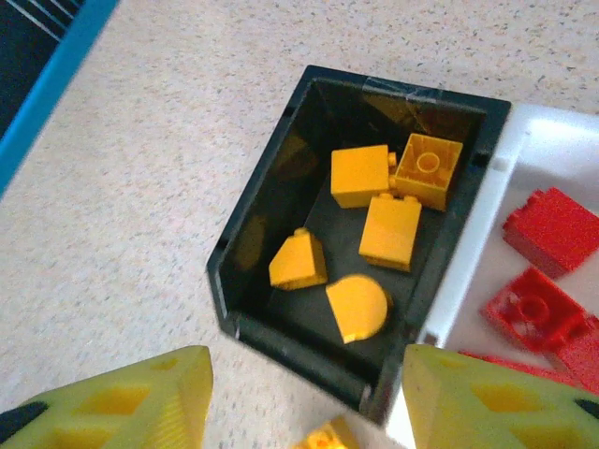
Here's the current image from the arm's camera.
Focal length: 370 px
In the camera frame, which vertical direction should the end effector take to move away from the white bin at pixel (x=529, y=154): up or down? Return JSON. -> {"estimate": "down"}
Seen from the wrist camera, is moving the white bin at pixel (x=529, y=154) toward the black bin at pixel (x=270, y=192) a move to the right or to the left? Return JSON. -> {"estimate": "left"}
